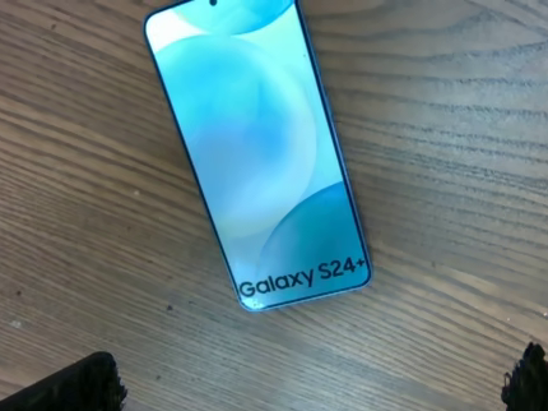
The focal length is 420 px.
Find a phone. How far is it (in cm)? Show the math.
Pixel: (228, 45)
Endpoints: (192, 167), (333, 126)
Span in pixels = sqrt((333 - 192)^2 + (167 - 126)^2) = 147 px
True span: about 7.4 cm
Distance = focal length * true span / span in pixels = 420 * 7.4 / 147 = 21.1 cm
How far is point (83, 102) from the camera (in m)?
0.214
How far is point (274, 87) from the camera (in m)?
0.196
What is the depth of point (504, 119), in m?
0.201
